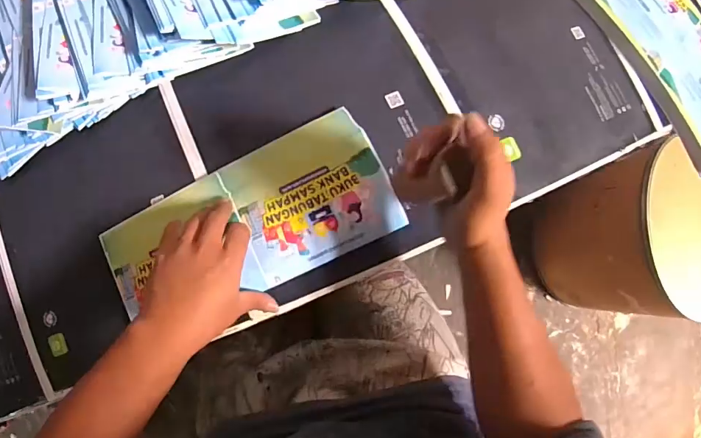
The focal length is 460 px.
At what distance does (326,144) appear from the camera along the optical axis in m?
0.460

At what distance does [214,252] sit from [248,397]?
20.1cm

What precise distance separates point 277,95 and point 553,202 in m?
0.774

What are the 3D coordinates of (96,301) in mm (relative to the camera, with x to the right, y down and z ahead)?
(-284, 92, 448)

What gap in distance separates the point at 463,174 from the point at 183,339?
0.834ft

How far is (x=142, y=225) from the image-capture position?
45.0 cm

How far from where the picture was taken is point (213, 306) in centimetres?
37.0

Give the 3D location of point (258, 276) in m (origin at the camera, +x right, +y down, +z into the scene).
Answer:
(-0.091, 0.057, 0.444)

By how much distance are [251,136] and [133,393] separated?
29.3 cm

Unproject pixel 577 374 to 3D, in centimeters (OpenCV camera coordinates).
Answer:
(71.7, 44.6, 120.7)

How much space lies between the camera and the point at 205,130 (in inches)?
18.82

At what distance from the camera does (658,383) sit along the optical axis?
1.236m

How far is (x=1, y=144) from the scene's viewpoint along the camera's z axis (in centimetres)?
41.7

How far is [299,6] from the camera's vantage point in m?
0.498

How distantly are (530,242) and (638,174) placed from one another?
0.445 meters

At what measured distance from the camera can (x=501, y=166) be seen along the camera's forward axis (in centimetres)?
30.6

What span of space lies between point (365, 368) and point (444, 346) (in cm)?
9.6

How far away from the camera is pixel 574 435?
301mm
